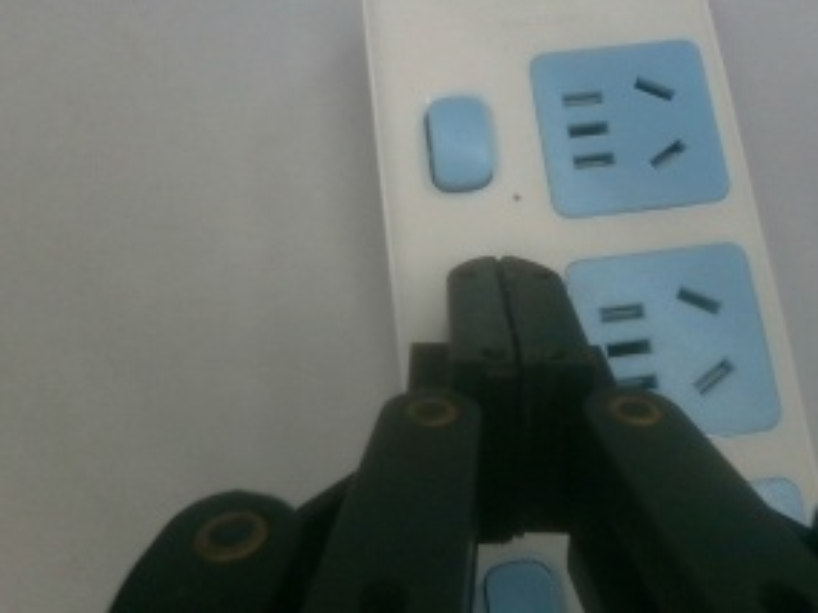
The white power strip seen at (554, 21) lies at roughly 12.7 centimeters from the camera.
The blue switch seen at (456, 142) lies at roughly 11.9 centimeters from the camera.
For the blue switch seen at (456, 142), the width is 1.3 centimeters.
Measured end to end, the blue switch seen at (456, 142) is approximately 1.9 centimeters.
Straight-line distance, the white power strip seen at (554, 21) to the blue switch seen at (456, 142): 3.4 centimeters.
